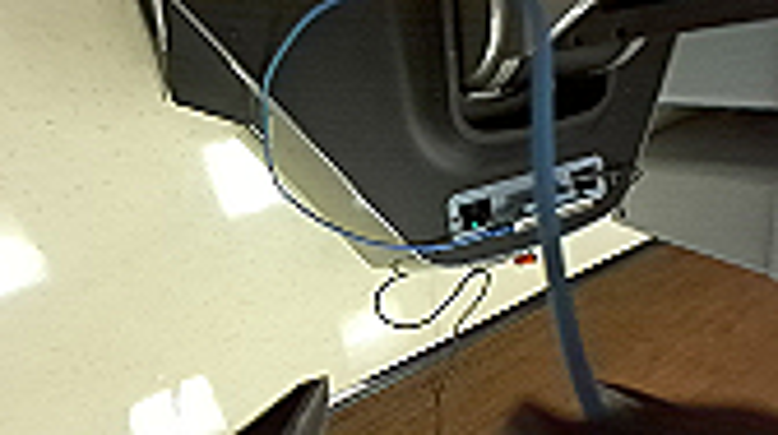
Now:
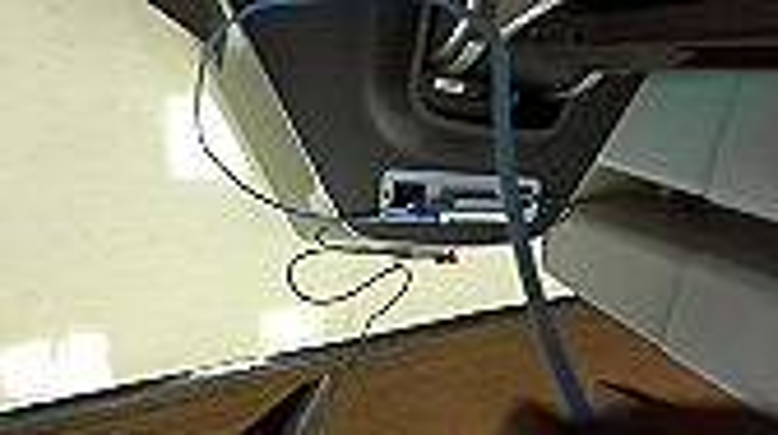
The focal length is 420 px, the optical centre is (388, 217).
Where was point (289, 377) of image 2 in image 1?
[394, 392]
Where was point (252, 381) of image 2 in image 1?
[362, 405]
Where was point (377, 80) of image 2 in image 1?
[419, 118]
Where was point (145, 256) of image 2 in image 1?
[241, 318]
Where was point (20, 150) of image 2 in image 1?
[113, 257]
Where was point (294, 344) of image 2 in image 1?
[391, 361]
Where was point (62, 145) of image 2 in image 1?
[145, 242]
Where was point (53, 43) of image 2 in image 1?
[113, 157]
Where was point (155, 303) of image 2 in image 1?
[260, 356]
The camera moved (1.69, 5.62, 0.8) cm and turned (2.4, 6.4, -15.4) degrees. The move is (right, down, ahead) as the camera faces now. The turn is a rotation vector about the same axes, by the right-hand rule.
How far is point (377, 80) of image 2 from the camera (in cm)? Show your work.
Same point in image 1: (419, 118)
Lens distortion: small
With the camera's turn undone = (419, 118) rotated by (-2.4, -6.4, 15.4) degrees = (395, 142)
Parallax in y = 142 - 80 = 62 px
Pixels from centre = 142 - 217 = -75 px
Depth = (focal length * move down - pixels from centre * move ahead) / parallax = (420 * 5.62 - (-75) * 0.8) / 62 = (2360.4 - (-60)) / 62 = 2420.4 / 62 = 39.0 cm
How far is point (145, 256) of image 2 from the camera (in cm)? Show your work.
Same point in image 1: (241, 318)
Lens distortion: small
With the camera's turn undone = (241, 318) rotated by (-2.4, -6.4, 15.4) degrees = (159, 290)
Parallax in y = 290 - 256 = 34 px
Pixels from centre = 290 - 217 = 73 px
Depth = (focal length * move down - pixels from centre * move ahead) / parallax = (420 * 5.62 - 73 * 0.8) / 34 = (2360.4 - 58.4) / 34 = 2302 / 34 = 67.7 cm
